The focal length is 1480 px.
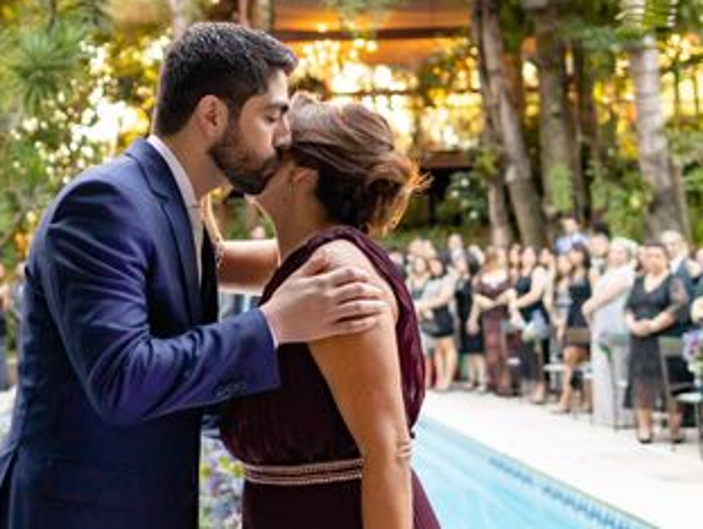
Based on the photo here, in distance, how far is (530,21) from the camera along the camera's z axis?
22.8 m

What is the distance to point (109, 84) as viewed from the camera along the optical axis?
2938cm

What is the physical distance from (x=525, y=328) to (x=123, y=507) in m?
14.4

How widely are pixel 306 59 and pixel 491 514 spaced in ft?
66.0

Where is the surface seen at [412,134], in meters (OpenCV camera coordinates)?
(1.20, -2.56, 29.30)

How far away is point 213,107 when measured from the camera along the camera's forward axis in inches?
96.3

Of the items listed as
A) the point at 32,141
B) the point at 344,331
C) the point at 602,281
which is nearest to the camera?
the point at 344,331

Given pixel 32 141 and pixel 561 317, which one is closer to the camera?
pixel 561 317

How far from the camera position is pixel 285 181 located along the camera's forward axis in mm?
2581

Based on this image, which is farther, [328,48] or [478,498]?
[328,48]

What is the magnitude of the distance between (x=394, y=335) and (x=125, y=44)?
92.8 ft

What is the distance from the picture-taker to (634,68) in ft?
59.6

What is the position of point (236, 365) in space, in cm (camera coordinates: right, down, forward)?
(-17, 15, 224)

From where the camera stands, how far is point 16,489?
2.43m

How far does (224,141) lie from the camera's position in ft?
8.08

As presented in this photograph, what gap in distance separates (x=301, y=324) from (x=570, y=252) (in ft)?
44.7

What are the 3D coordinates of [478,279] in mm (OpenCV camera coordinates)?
(1489, 166, 17864)

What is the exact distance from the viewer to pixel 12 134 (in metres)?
23.6

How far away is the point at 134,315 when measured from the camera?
2245 millimetres

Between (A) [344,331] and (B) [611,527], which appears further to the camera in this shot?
(B) [611,527]

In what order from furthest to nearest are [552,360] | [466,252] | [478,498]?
[466,252] → [552,360] → [478,498]

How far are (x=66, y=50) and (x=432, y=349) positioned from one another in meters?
7.89

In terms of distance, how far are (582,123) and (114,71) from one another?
11.3 m
